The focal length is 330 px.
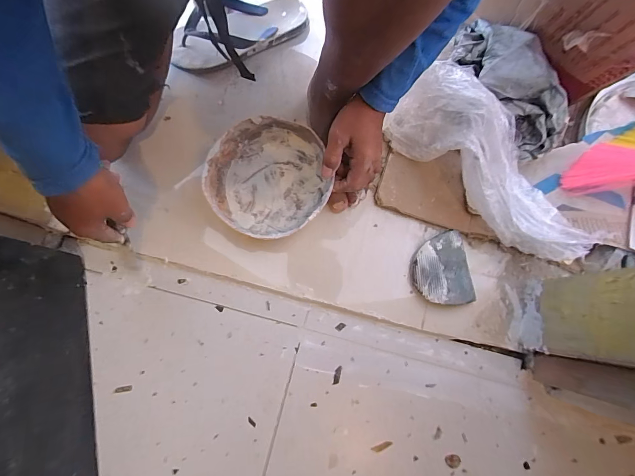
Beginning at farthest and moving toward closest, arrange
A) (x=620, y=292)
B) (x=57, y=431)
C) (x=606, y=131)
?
(x=606, y=131)
(x=57, y=431)
(x=620, y=292)

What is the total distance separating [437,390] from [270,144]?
1.434 ft

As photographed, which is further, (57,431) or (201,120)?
(201,120)

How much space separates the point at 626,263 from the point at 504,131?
0.251 metres

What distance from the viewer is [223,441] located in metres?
0.445

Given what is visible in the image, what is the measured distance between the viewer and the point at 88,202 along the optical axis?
1.121ft

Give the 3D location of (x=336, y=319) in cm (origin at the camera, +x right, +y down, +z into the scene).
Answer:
(2.9, 12.1, 48.2)

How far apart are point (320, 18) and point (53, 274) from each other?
1.973 feet

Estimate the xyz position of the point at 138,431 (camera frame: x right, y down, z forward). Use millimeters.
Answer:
(-243, 263, 444)

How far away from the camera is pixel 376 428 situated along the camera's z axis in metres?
0.449

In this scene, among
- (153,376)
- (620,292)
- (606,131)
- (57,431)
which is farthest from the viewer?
(606,131)

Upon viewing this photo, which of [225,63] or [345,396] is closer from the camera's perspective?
[345,396]

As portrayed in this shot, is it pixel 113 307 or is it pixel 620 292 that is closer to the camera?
pixel 620 292

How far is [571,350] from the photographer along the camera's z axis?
0.380 metres

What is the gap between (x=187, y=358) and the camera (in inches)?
18.38

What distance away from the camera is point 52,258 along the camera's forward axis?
43.2 centimetres

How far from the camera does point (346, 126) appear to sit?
408 mm

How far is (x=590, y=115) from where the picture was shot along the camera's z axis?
549 millimetres

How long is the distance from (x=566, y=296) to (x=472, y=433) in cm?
22.3

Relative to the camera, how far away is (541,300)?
0.447 m

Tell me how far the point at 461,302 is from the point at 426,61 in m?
0.322

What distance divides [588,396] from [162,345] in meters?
0.536

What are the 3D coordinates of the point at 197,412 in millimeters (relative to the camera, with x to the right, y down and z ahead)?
(-166, 243, 451)
